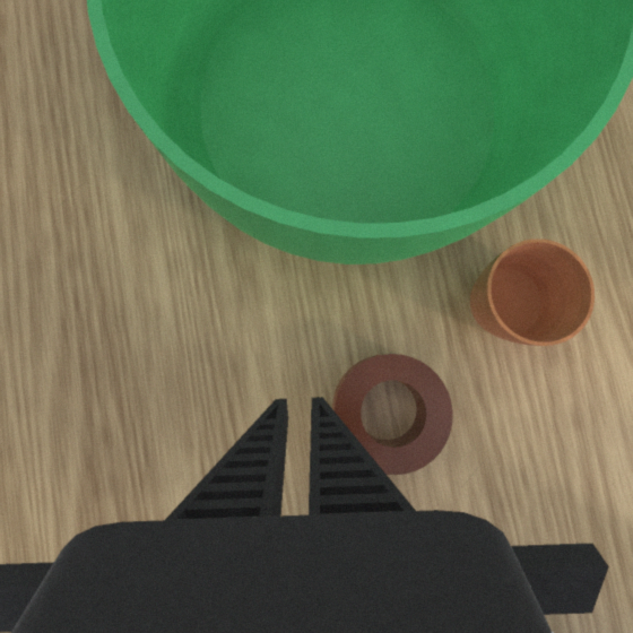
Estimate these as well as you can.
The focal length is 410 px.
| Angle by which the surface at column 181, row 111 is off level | 73 degrees |
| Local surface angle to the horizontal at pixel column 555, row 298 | 78 degrees |
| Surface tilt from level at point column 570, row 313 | 83 degrees |
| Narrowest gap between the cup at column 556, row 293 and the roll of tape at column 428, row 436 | 1.4 in |
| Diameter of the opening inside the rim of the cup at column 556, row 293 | 1.8 in |
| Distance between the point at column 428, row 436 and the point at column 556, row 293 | 3.9 in |
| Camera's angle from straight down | 6 degrees |
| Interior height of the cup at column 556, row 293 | 1.3 in |
